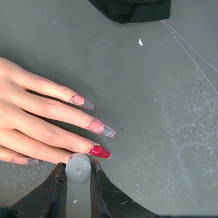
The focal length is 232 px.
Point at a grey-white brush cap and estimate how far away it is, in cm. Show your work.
Pixel: (78, 167)
Edge pixels: (65, 168), (90, 168)
Apparent span = 90 − 65 = 25 px
True span ≈ 1.4 cm
Depth = focal length × true span ÷ apparent span = 232 × 1.4 ÷ 25 = 13.0 cm
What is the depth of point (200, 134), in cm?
20.5
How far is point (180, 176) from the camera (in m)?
0.213
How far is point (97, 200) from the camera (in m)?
0.088
